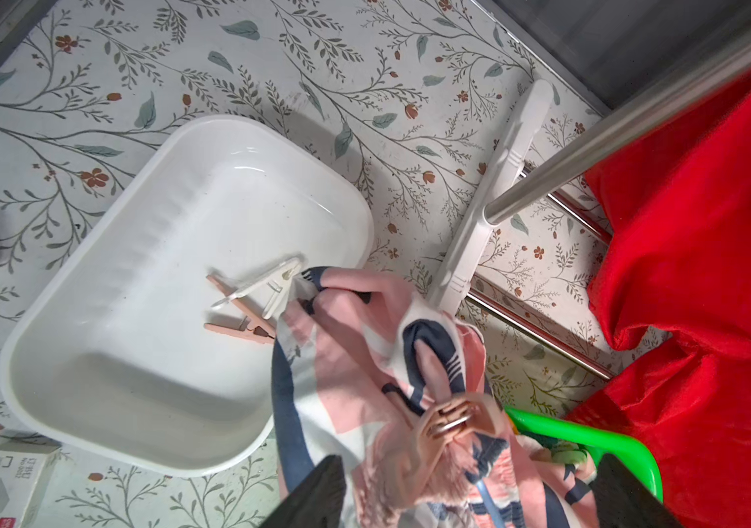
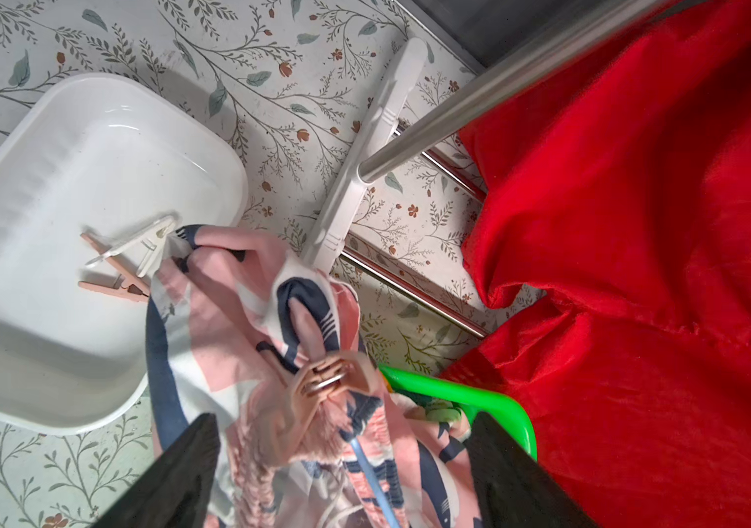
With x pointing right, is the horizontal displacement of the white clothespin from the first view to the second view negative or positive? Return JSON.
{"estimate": "negative"}

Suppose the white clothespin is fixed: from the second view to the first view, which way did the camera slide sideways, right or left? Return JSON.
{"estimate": "left"}

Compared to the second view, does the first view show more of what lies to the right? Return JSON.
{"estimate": "no"}

